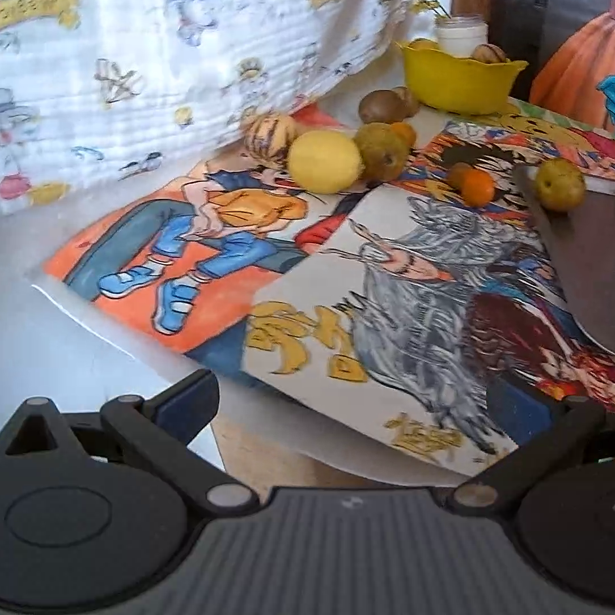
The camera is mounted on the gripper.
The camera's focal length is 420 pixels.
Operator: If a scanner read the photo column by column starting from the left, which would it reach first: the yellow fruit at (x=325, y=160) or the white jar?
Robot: the yellow fruit
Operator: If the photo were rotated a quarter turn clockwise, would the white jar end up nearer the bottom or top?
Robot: bottom
